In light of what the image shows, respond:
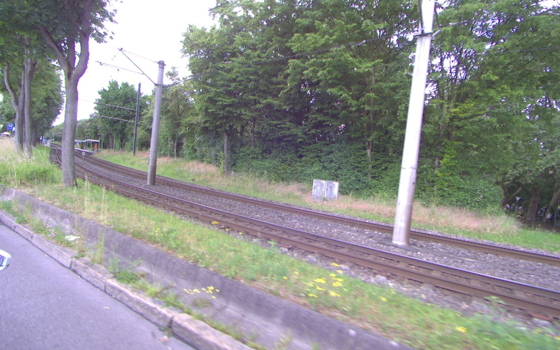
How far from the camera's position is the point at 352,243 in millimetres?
7586

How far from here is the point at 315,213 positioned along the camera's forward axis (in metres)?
12.6

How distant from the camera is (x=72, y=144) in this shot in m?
8.10

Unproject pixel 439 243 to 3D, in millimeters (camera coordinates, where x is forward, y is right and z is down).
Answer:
(8397, 4610, 1714)

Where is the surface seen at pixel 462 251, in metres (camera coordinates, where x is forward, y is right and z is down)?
(7.50, 4.73, 1.72)

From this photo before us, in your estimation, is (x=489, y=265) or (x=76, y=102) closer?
(x=489, y=265)

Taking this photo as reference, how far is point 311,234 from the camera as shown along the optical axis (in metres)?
8.24

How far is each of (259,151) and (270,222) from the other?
14.2m

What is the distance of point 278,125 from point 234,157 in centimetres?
643

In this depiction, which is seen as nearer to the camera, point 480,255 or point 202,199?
point 480,255

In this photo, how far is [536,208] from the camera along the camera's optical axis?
40.3 m

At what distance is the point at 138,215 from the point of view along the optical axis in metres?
5.96

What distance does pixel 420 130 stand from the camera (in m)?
7.65

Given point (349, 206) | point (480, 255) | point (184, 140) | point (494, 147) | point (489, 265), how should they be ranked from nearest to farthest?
point (489, 265), point (480, 255), point (349, 206), point (494, 147), point (184, 140)

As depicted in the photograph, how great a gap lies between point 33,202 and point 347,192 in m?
15.4

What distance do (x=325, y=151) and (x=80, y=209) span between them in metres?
15.3

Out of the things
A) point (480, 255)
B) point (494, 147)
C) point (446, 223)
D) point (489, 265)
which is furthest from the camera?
point (494, 147)

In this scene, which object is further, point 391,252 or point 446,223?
point 446,223

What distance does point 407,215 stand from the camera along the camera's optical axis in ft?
25.3

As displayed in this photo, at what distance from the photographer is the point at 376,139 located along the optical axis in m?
16.8

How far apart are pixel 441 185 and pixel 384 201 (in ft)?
9.68

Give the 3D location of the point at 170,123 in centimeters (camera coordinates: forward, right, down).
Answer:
(3351, -1291, -661)

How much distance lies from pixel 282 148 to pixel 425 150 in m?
9.39
